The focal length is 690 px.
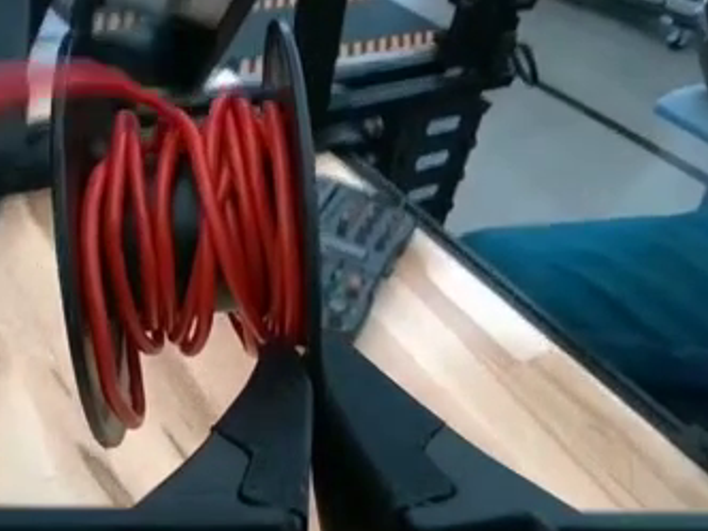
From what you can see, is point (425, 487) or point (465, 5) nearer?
point (425, 487)

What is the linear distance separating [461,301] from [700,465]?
0.169 m

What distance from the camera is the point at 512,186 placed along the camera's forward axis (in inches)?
85.03

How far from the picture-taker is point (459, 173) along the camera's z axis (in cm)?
82.6

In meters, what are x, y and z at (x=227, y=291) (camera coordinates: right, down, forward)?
(-0.020, 0.004, 0.108)

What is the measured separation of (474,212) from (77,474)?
1.762 metres

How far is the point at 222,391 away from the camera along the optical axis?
0.399m

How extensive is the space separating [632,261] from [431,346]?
13.20 inches

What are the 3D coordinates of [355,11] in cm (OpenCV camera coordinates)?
(-0.5, -113.6, 310.0)

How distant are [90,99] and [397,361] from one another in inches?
14.14

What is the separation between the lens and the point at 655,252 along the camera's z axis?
0.729m

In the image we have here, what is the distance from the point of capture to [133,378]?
11.2 centimetres

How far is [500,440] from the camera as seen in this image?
1.371 feet

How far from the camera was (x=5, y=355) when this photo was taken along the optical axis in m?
0.382

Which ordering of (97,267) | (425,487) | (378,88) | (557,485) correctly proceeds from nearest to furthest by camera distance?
(425,487), (97,267), (557,485), (378,88)

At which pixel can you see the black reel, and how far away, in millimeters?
(71, 252), 100 millimeters

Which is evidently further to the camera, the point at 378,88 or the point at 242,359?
the point at 378,88

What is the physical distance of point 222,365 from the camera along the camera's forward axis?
1.358 ft
